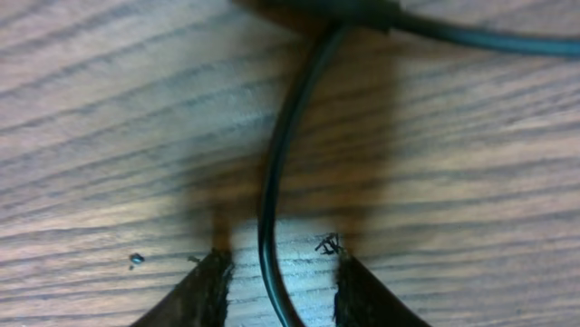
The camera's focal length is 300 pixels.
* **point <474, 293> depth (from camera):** 0.10 meters
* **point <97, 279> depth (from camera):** 0.10 meters
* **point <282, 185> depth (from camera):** 0.09 meters
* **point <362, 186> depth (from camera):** 0.09 meters
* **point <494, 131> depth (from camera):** 0.08 meters
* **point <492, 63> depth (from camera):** 0.07 meters
